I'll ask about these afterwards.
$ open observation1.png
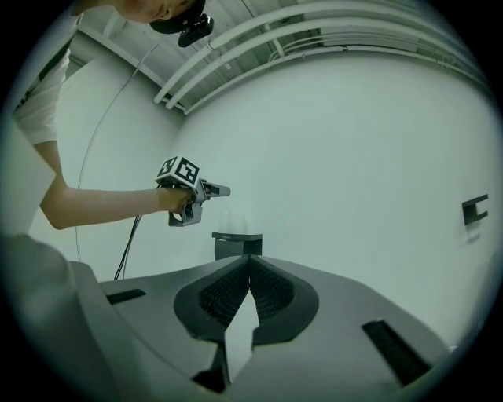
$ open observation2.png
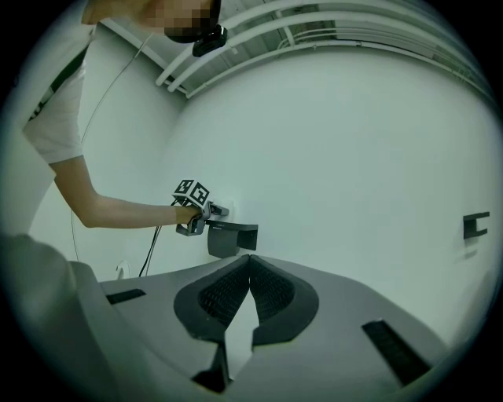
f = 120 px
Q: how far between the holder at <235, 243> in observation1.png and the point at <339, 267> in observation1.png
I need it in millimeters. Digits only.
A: 344
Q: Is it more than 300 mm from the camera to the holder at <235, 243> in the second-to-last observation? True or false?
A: true
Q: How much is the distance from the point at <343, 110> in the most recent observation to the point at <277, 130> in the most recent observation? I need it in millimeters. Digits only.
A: 316
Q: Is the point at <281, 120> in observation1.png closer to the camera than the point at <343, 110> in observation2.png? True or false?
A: false
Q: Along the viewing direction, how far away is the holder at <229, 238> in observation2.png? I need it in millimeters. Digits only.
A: 355
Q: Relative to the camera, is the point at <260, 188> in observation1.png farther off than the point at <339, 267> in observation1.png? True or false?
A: true
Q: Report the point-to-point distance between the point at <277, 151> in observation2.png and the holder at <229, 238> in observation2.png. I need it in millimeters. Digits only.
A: 373
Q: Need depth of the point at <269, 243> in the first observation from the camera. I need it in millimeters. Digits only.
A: 416
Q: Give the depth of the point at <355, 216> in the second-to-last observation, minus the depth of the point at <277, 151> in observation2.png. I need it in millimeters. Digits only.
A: -145
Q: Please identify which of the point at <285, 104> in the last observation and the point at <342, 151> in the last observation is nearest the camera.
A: point at <342, 151> in the last observation
